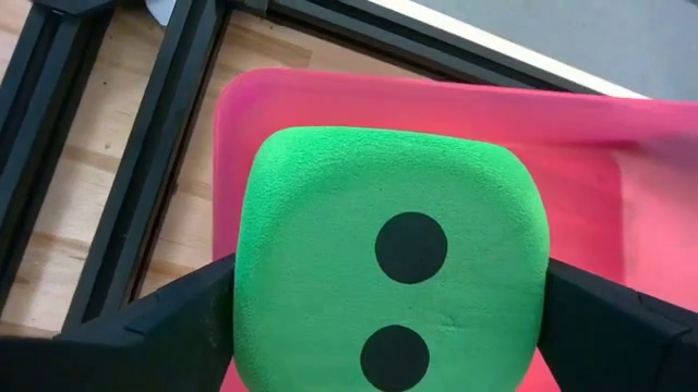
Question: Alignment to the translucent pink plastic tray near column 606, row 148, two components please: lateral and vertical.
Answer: right 154mm, up 9mm

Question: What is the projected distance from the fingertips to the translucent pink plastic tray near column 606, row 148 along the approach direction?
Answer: 127mm

